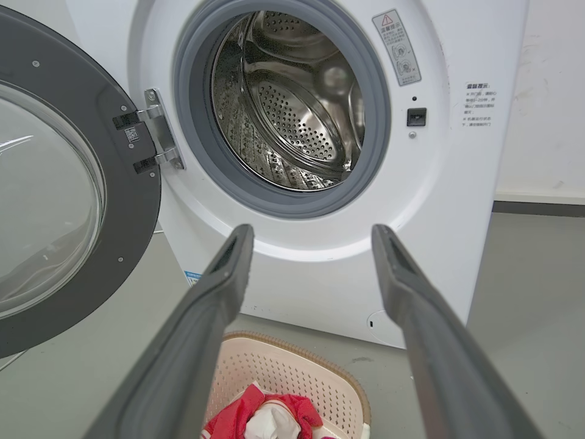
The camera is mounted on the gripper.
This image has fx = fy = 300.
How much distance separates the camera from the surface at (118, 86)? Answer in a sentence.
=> The distance between the camera and the surface at (118, 86) comes out to 45.9 cm.
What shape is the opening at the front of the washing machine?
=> Round
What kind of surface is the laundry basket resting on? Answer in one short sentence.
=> It is resting on a smooth grey floor.
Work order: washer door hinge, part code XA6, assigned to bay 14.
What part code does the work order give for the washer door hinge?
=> XA6
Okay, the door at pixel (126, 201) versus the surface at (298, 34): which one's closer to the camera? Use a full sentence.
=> Comparing the door at pixel (126, 201) with the surface at (298, 34), the nearer to the camera is the door at pixel (126, 201).
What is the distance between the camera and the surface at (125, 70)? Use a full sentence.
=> The camera is separated from the surface at (125, 70) by 47.8 cm.
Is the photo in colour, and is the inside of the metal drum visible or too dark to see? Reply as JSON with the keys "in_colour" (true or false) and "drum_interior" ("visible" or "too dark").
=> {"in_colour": true, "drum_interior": "visible"}
